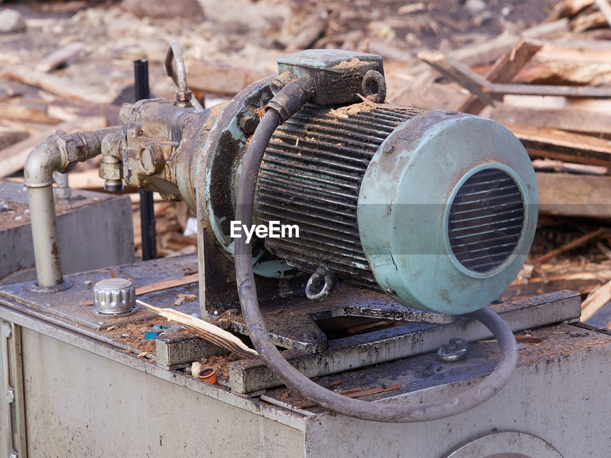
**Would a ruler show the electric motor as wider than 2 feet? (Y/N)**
N

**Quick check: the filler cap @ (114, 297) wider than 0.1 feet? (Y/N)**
Y

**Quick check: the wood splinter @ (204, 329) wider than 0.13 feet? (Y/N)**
N

